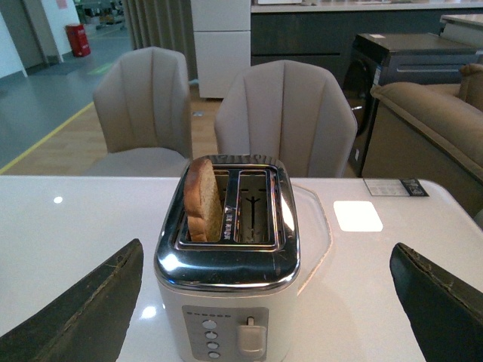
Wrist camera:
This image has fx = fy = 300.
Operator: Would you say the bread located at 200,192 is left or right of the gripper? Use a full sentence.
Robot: With respect to the fingers, the bread located at 200,192 is located on the left.
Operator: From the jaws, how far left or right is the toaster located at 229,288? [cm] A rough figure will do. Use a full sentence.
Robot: Laterally, the toaster located at 229,288 lies away from the gripper tips by 2 cm left.
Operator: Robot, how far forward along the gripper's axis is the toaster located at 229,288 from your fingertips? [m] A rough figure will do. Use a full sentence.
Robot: Counting only the direction the gripper points, the toaster located at 229,288 is ahead of the jaw tips by 0.11 m.
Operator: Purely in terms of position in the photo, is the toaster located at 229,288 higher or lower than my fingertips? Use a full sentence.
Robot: The toaster located at 229,288 is lower in the photo.
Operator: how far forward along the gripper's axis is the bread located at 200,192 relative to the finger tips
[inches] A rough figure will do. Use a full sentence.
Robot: The gripper's remaining advance to be level with the bread located at 200,192 is 8 in.
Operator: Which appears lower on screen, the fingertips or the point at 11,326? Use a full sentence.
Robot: In the camera image, the point at 11,326 appears lower than the fingertips.
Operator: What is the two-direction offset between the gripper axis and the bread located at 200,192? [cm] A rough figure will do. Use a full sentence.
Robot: To line the gripper up with the bread located at 200,192 in its own frame, it should move 5 cm left and 10 cm down.
